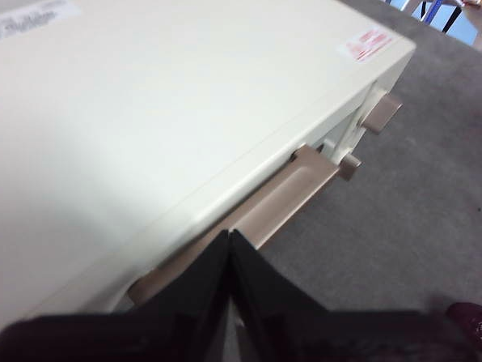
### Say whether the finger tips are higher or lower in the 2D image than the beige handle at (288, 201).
lower

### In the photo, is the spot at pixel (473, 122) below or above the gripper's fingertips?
above

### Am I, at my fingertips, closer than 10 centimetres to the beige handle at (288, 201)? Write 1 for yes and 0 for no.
1

